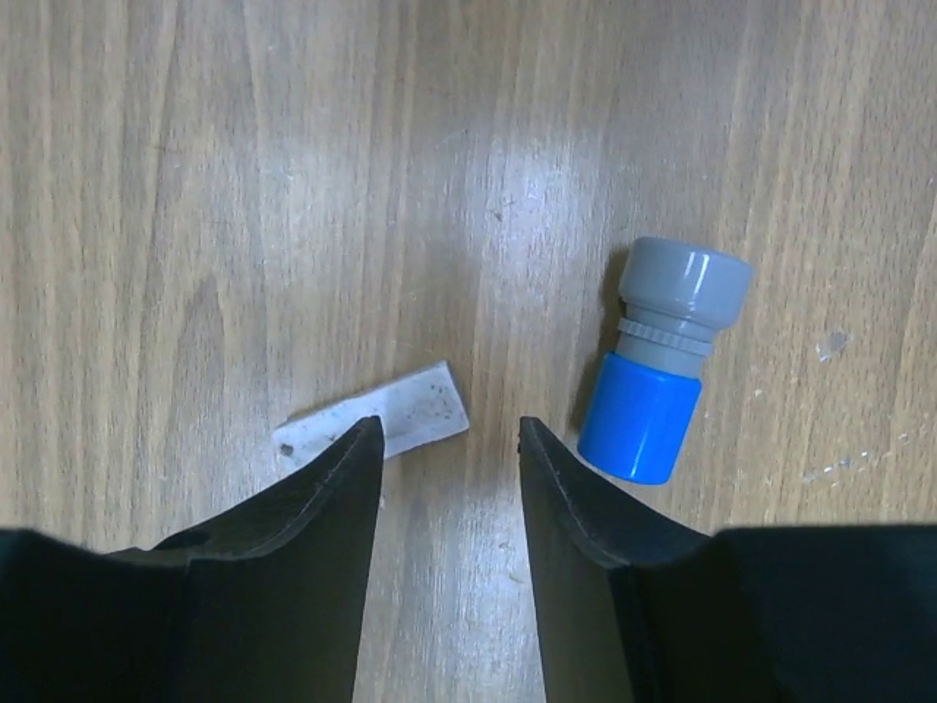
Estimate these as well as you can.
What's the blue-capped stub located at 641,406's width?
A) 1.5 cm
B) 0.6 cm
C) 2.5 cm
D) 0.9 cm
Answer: C
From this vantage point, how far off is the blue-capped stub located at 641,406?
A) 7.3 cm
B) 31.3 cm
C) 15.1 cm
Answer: C
